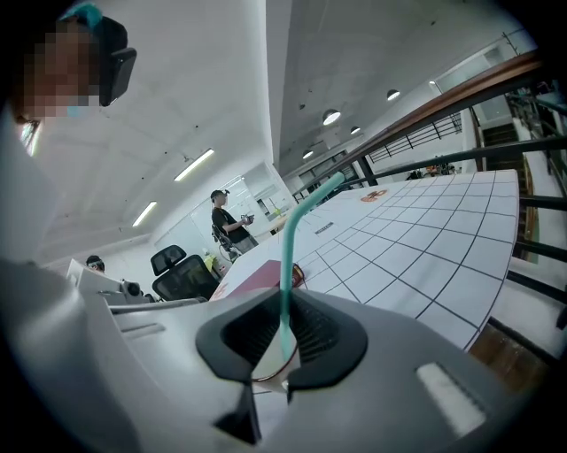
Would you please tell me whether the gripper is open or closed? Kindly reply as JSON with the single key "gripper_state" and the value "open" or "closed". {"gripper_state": "closed"}
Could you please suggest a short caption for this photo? Gripper camera view of an indoor workspace
Estimate depth: point [338, 134]. A rough figure will do. 17 feet
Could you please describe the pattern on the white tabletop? The white tabletop is marked with a grid of dark lines.
